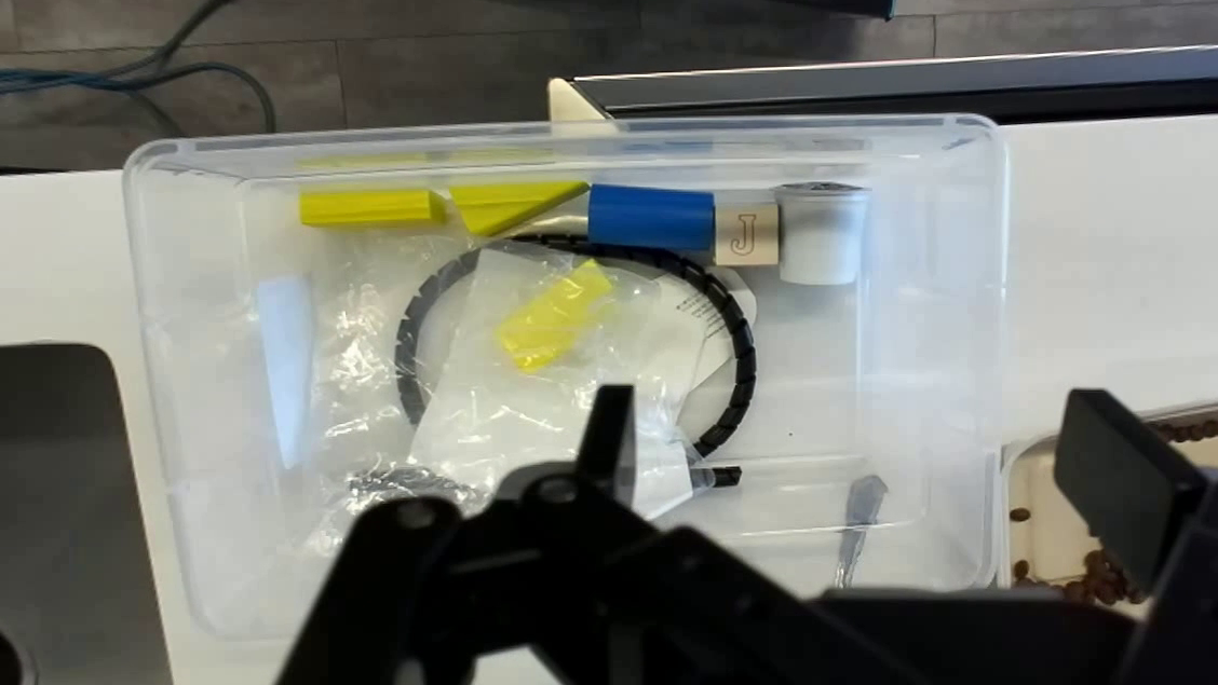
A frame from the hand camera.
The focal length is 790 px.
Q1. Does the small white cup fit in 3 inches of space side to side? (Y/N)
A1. Y

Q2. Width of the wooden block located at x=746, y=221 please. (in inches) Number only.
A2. 1.2

